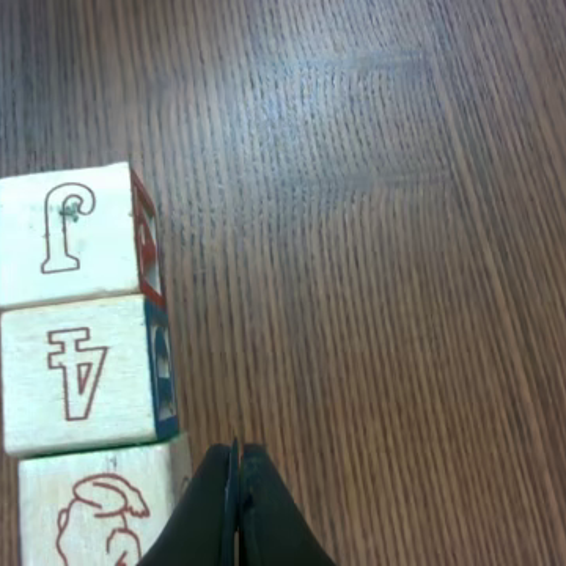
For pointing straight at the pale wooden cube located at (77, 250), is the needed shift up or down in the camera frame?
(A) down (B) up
(B) up
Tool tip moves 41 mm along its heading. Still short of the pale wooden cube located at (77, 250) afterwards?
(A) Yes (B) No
(B) No
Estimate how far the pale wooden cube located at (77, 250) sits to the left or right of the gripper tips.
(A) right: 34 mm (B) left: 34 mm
(B) left: 34 mm
